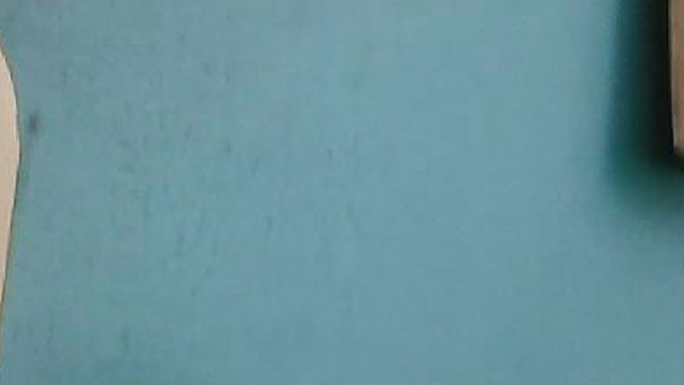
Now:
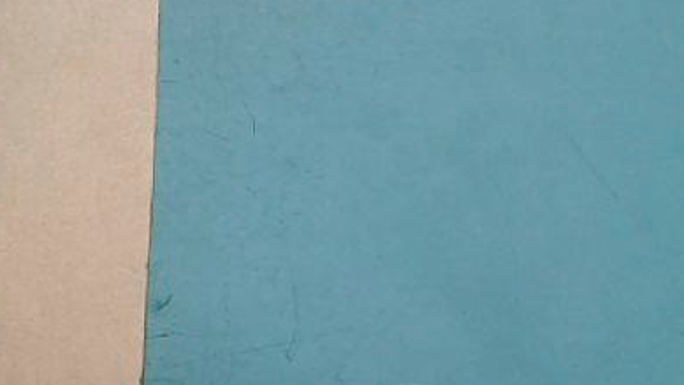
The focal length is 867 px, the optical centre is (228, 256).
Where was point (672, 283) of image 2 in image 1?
out of view
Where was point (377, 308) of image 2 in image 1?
out of view
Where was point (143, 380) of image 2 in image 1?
out of view
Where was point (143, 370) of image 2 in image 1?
out of view
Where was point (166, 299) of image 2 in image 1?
out of view
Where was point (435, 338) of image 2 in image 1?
out of view
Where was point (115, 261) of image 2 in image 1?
out of view
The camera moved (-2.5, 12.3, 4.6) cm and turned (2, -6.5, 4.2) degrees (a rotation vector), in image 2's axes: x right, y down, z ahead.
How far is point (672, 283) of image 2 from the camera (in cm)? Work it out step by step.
Match in image 1: out of view, so can't triangulate
Depth ≈ 30.3 cm
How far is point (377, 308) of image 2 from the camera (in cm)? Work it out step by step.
Match in image 1: out of view, so can't triangulate
Depth ≈ 29.6 cm
